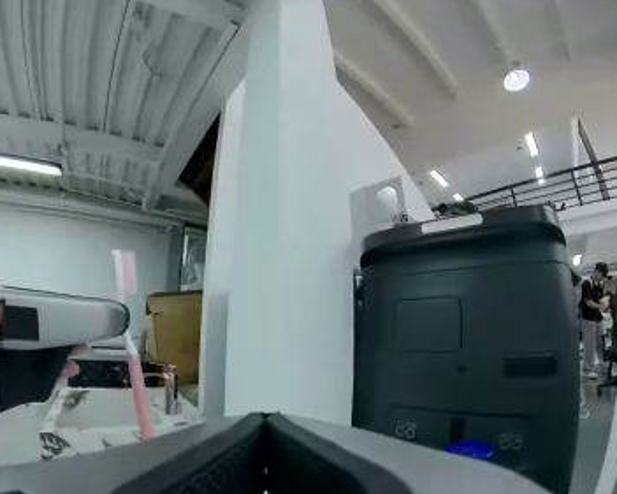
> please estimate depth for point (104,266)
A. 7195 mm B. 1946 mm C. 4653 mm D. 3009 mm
D
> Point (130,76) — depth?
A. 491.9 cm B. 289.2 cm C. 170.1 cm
C
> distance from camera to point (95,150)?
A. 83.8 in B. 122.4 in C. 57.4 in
A
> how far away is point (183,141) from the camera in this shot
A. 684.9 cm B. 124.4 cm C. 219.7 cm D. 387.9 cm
C
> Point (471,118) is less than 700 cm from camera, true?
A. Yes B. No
A
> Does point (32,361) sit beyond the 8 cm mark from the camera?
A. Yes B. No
A
